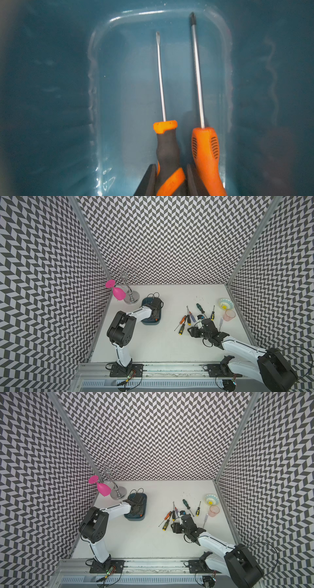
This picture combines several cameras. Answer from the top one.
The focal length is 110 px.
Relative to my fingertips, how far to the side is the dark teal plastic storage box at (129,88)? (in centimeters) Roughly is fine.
It comes to 4 centimeters left.
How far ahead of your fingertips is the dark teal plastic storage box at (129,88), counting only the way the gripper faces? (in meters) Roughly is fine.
Roughly 0.04 meters ahead of the tips.
